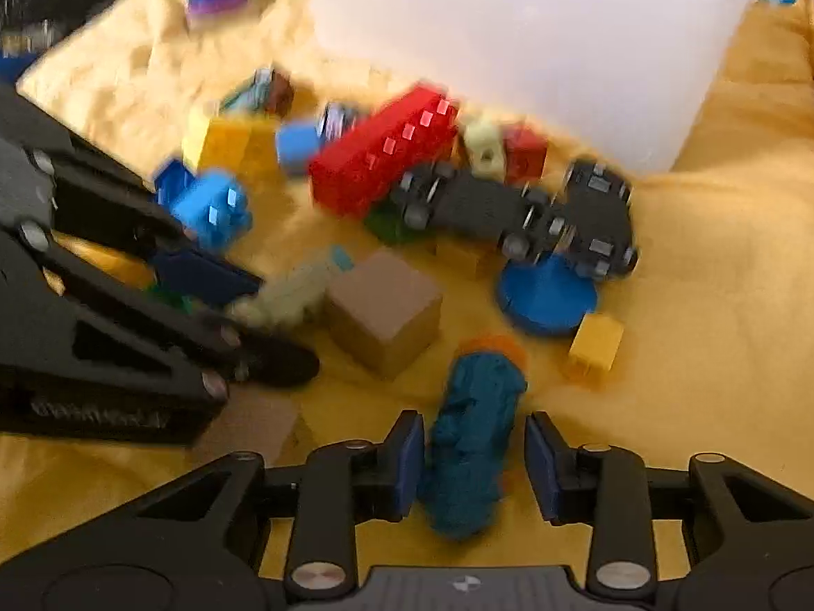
Given a maximum jaw aperture of 3.4 in, is the blue disc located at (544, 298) too wide to be grasped between the jaws? Yes or no?

no

If the camera stays put, does the blue disc need to go right or left to end up horizontally centred?

left

